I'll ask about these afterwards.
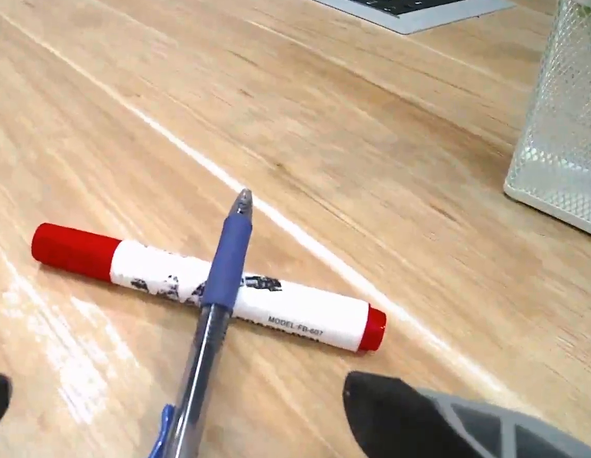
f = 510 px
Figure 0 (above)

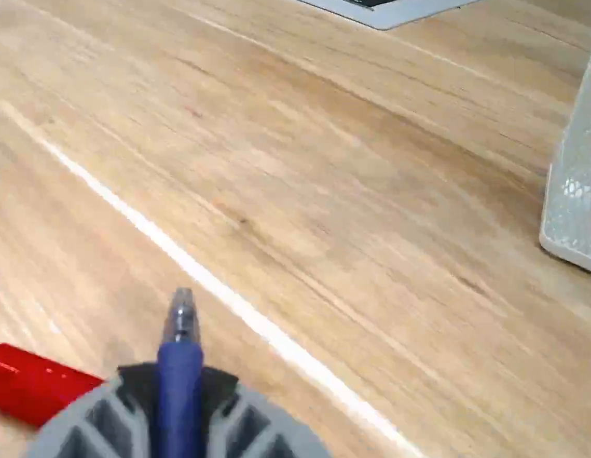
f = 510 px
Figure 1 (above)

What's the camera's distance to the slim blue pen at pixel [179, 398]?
Roughly 0.100 m.
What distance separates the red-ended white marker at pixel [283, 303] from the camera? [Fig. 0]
Roughly 0.178 m.
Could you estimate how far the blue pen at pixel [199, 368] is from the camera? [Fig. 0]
Roughly 0.148 m.
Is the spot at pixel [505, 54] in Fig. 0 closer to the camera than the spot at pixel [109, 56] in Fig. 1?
No.
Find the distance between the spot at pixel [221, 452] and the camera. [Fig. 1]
Roughly 0.081 m.
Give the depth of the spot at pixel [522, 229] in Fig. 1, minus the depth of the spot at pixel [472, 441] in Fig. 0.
0.144 m.
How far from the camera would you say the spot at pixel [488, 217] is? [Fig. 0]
Roughly 0.265 m.
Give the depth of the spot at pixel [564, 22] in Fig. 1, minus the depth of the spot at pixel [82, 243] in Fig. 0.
0.330 m.
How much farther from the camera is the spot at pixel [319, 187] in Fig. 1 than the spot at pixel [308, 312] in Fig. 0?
0.040 m.
